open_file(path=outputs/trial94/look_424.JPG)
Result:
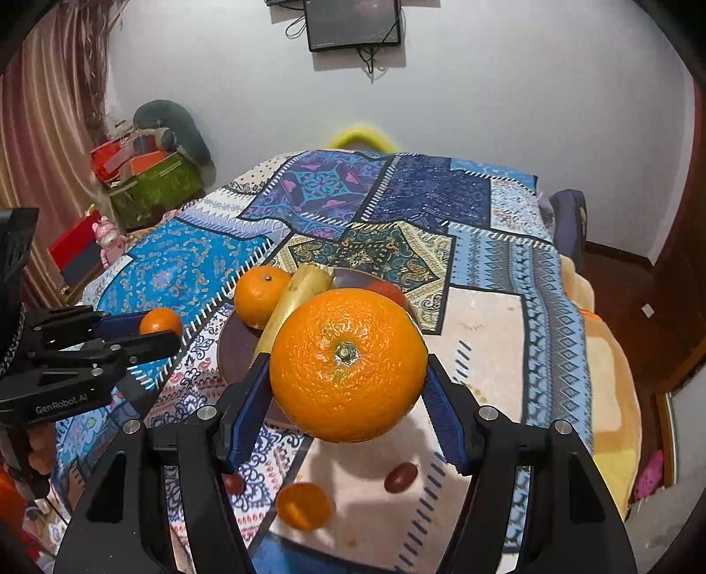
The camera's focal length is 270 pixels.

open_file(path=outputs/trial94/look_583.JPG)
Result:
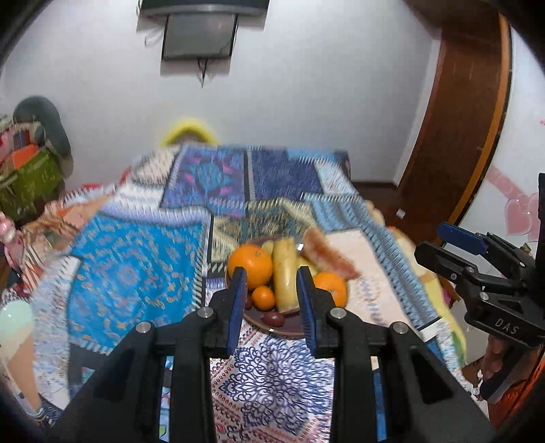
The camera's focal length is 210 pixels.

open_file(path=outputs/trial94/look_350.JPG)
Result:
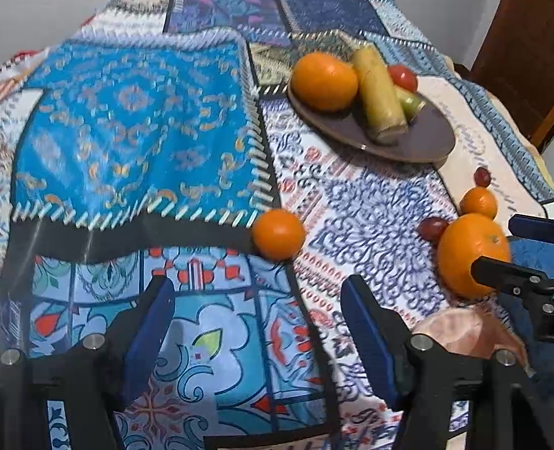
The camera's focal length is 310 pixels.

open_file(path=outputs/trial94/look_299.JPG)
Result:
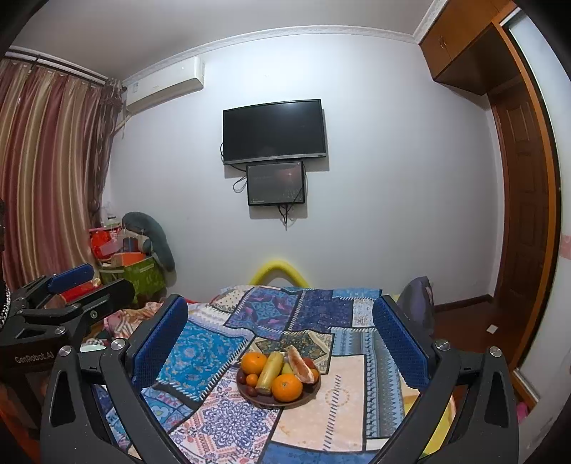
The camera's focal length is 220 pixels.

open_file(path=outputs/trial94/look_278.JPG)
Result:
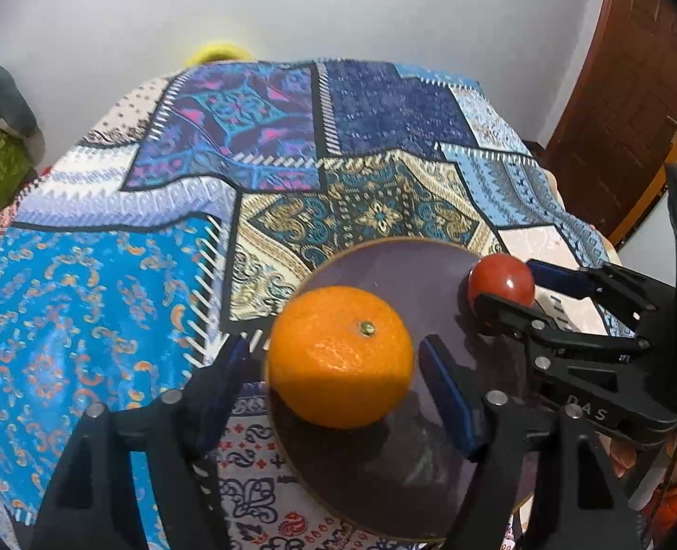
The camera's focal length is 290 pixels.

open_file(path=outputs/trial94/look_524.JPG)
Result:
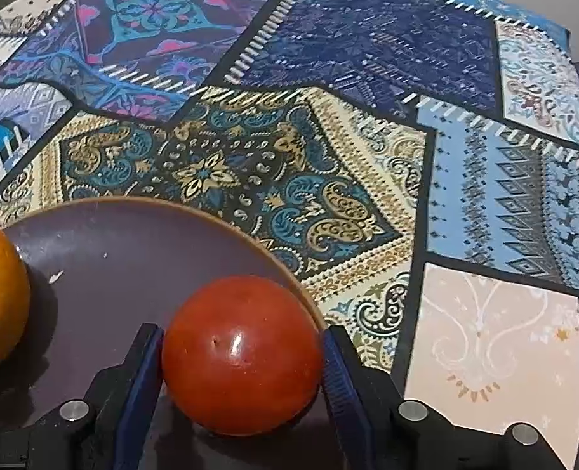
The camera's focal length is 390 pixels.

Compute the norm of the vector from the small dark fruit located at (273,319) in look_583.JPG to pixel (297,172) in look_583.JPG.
approx 43.5 centimeters
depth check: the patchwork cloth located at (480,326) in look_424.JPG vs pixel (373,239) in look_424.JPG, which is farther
Pixel (373,239) in look_424.JPG, by depth.
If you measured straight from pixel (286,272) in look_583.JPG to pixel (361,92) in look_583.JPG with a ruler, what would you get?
Roughly 161.5 centimeters in a straight line.
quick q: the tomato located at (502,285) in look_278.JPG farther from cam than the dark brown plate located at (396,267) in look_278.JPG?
No
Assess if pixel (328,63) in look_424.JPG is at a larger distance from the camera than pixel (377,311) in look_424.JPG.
Yes
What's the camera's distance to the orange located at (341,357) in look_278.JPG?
10.7 centimeters.
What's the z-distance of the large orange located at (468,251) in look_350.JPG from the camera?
18.4 centimeters, roughly.
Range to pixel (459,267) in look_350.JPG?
Approximately 18.8 centimeters.
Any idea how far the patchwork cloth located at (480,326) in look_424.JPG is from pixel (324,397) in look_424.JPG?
It comes to 22.4 centimeters.
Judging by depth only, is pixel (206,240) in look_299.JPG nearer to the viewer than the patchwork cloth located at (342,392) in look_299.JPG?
No
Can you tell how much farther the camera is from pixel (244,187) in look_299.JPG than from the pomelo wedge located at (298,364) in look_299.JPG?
Roughly 114.2 centimeters.
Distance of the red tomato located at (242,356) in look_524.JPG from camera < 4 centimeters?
No
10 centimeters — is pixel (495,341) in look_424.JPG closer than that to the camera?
No
